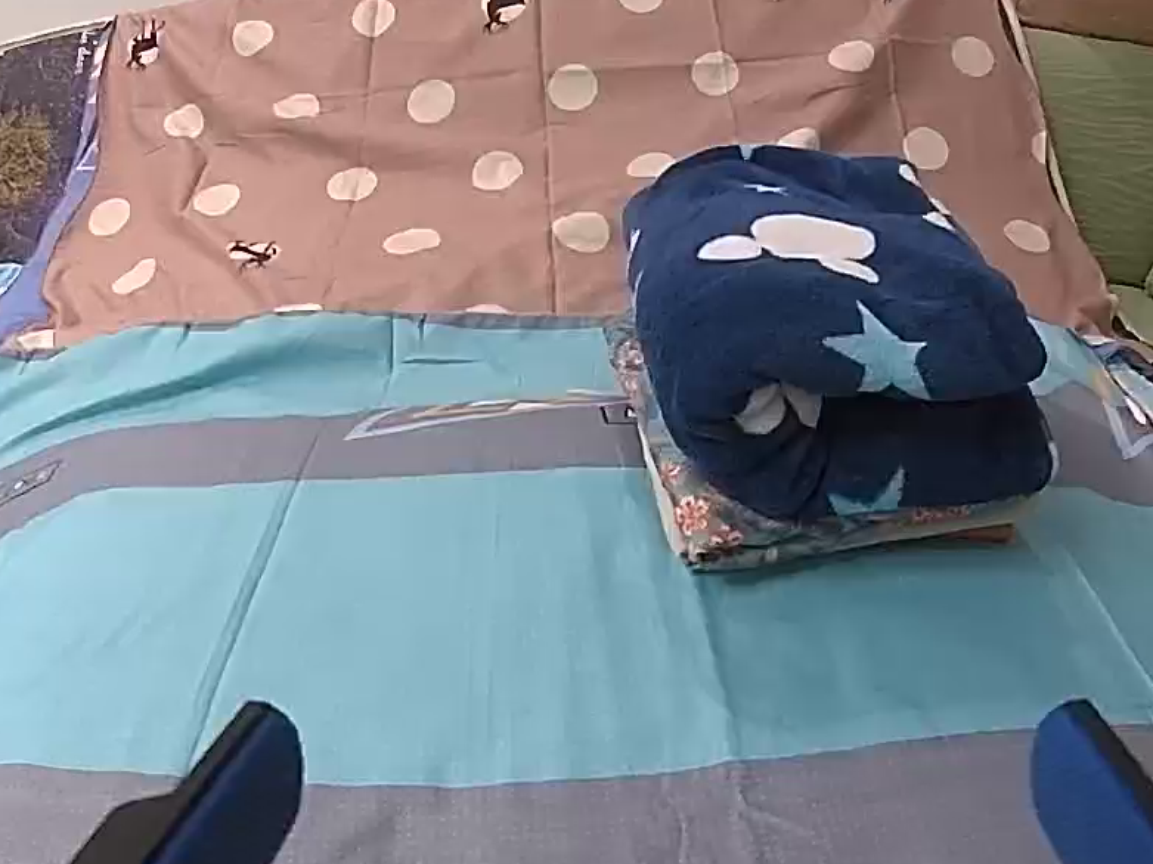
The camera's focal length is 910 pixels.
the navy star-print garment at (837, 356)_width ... 0.187 m
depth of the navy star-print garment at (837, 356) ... 0.399 m
